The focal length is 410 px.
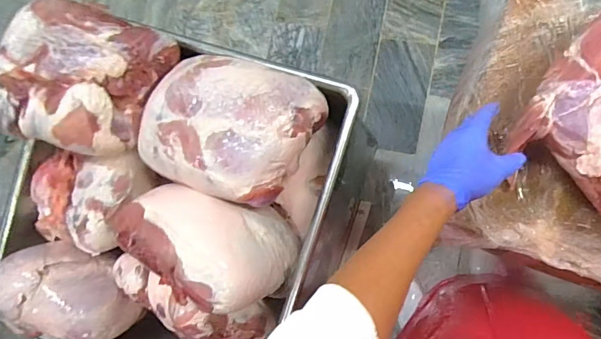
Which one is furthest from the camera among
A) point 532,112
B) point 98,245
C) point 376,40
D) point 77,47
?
point 376,40

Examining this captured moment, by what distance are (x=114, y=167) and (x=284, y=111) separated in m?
0.362

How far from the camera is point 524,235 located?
22.95 inches

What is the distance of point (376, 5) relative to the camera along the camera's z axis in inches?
57.22

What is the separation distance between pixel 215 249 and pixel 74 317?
336 millimetres

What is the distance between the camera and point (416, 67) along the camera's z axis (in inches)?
55.22

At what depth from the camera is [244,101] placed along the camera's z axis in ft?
2.270

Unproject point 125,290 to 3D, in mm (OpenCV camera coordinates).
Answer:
(-349, 248, 880)

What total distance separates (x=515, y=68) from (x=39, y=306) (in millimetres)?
943

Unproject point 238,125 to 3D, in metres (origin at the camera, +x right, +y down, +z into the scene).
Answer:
(-0.095, -0.068, 0.680)

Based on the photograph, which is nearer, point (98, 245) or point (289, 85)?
point (289, 85)

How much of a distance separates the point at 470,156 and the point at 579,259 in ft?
0.927

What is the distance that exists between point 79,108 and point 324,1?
1007 millimetres

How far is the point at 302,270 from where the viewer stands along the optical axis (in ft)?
2.468

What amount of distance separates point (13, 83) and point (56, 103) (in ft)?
0.244

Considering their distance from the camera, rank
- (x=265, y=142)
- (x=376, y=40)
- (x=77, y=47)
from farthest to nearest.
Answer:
(x=376, y=40) → (x=77, y=47) → (x=265, y=142)

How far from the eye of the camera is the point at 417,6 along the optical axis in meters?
1.428

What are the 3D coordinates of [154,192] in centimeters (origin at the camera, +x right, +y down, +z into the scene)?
(-25.2, 4.3, 77.2)

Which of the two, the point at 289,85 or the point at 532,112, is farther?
the point at 289,85

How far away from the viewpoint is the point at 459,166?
1.502 ft

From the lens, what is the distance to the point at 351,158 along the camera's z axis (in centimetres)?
109.4

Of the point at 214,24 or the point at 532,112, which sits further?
the point at 214,24

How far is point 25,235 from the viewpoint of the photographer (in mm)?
936
